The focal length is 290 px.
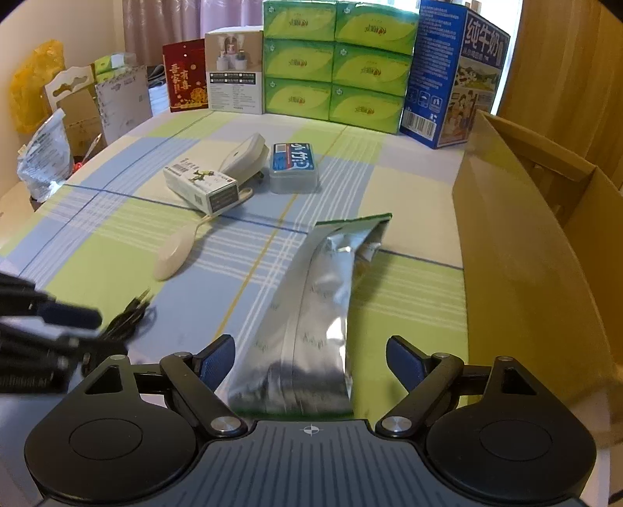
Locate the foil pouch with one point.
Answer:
(312, 312)

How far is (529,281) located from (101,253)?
0.375 metres

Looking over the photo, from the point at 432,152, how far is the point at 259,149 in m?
0.314

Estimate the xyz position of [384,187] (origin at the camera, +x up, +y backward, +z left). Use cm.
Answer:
(10.6, -35.8, -9.5)

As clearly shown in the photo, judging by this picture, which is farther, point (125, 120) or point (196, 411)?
point (125, 120)

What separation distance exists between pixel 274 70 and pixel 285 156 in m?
0.260

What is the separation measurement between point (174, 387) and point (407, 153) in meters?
0.470

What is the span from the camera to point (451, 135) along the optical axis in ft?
1.509

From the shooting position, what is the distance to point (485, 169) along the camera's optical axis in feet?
0.770

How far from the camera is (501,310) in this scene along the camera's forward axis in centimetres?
16.6

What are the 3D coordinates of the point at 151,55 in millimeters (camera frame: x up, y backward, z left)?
(1303, -1217, 967)

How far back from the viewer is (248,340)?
0.208 meters

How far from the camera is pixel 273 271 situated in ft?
0.839

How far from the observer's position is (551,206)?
30.7cm

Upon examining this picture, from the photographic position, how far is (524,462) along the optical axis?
0.036m

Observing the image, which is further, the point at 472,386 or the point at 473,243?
the point at 473,243

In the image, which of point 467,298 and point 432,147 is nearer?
point 467,298

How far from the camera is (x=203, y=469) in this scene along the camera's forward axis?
42mm
